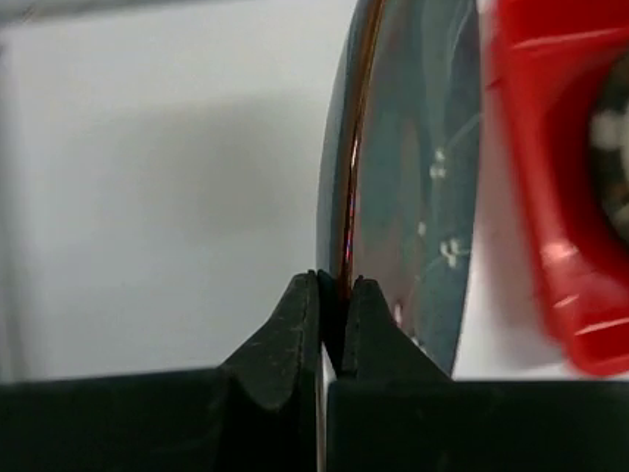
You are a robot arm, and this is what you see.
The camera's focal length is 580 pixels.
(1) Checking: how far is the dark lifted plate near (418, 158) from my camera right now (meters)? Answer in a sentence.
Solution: The dark lifted plate near (418, 158) lies at roughly 0.191 meters from the camera.
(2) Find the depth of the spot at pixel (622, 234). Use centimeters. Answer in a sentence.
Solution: Along the camera's viewing axis, the spot at pixel (622, 234) is 43.5 centimeters out.
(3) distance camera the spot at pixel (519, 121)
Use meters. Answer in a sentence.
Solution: The spot at pixel (519, 121) appears at a camera distance of 0.419 meters.
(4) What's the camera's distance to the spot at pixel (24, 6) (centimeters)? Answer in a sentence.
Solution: Relative to the camera, the spot at pixel (24, 6) sits at a depth of 47.4 centimeters.
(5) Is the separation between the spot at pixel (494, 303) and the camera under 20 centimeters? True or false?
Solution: false
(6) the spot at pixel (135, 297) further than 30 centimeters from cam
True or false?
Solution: true
